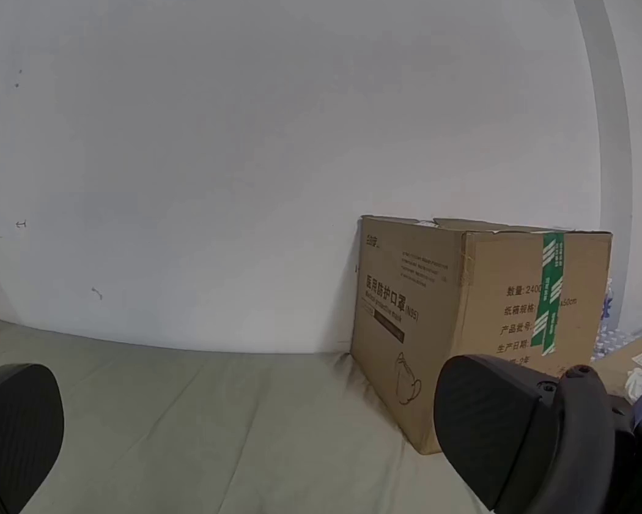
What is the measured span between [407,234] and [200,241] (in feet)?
2.171

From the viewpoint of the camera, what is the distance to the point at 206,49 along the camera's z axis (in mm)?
1005

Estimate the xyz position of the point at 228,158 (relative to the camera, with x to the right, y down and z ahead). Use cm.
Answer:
(-30.4, -32.3, 108.6)

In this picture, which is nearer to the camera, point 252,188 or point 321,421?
point 321,421

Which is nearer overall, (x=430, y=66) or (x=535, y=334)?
(x=535, y=334)

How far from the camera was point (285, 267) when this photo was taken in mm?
1187

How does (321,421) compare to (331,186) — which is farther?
(331,186)

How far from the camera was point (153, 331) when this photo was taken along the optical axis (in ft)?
3.673

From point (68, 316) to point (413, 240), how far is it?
3.878 feet

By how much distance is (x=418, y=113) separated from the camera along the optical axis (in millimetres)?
1200

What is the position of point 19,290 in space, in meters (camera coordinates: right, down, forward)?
(-1.115, 0.187, 0.980)

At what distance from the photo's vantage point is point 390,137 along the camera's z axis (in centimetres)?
119.1

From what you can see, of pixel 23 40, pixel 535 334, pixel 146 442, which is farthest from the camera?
pixel 23 40

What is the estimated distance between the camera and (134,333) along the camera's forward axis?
1106 millimetres

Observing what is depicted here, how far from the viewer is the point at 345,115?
1.147 metres

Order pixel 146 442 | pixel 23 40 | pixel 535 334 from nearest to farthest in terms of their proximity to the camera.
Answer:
pixel 146 442
pixel 535 334
pixel 23 40

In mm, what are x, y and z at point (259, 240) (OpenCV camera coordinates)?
(-205, -53, 1152)

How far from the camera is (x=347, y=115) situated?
3.765 feet

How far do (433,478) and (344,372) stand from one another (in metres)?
0.521

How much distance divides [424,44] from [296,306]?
1.110 meters

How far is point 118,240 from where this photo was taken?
1045 millimetres

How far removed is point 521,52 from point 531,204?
69.2 cm

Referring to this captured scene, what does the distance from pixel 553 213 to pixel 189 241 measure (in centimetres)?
157.0
